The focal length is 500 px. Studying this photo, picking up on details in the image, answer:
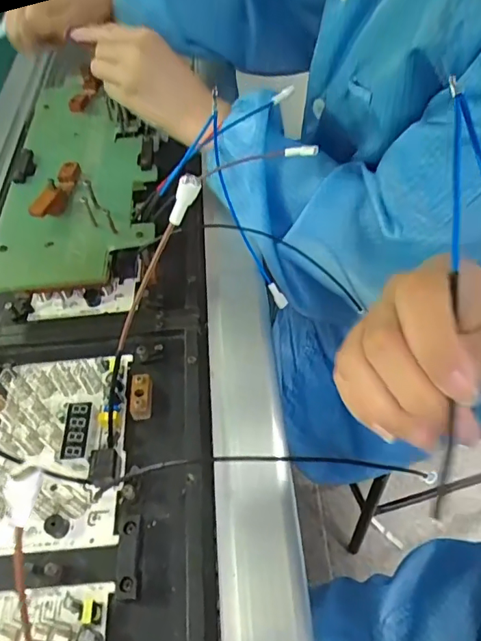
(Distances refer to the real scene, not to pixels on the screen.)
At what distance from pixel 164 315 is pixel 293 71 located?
16.76 inches

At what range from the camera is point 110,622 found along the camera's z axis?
10.56 inches

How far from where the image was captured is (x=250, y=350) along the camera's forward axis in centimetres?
36.5

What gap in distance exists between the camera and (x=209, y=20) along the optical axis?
23.93 inches

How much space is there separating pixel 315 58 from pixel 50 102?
11.04 inches

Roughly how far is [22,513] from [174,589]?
0.11 metres

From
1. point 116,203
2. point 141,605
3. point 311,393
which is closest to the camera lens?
point 141,605

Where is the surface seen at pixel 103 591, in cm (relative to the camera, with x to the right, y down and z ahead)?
(-7.7, 15.4, 27.7)

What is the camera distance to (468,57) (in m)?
0.32

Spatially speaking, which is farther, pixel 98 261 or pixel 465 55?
pixel 98 261

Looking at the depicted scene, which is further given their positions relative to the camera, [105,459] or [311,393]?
[311,393]

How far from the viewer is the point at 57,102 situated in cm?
52.8

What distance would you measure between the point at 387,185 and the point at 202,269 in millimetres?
157

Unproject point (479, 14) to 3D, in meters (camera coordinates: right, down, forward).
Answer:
(0.140, -0.180, 0.296)

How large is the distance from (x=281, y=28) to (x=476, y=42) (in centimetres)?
31.9

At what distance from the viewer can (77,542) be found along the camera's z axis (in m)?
0.29

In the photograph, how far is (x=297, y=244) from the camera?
0.41 m

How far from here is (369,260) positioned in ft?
1.28

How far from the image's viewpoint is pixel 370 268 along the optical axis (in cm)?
39.3

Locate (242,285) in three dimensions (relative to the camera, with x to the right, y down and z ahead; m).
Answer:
(0.002, -0.028, 0.399)

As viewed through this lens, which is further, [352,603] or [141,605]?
[352,603]

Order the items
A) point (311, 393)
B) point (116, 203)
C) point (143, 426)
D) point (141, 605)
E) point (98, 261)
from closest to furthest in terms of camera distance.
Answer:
1. point (141, 605)
2. point (143, 426)
3. point (98, 261)
4. point (116, 203)
5. point (311, 393)

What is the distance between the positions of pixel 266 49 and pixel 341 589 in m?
0.59
